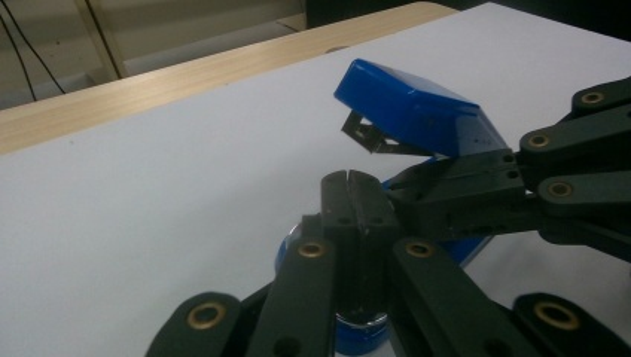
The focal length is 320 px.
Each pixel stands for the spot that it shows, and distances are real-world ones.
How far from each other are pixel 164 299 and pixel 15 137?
0.648ft

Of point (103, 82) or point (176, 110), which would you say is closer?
point (176, 110)

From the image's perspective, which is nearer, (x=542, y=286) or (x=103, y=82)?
(x=542, y=286)

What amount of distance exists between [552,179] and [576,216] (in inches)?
0.42

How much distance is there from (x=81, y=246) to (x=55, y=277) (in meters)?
0.016

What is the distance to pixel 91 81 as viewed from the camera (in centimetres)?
113.4

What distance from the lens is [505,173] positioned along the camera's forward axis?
9.1 cm

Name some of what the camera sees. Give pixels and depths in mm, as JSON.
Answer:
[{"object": "blue stapler", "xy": [417, 112], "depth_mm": 78}]

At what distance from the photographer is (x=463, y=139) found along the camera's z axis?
95 millimetres

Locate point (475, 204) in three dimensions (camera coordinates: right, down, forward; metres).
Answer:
(0.047, 0.008, 0.093)

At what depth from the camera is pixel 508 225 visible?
9.2 centimetres

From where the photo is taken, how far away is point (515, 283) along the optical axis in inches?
5.55

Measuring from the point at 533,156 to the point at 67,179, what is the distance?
21.5 cm

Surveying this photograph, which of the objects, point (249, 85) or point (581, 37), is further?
point (581, 37)

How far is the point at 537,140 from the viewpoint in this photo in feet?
0.316

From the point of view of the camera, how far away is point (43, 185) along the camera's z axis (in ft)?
0.559

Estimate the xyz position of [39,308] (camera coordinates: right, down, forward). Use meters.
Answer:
(-0.107, 0.051, 0.125)

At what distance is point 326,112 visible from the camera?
23.1 cm
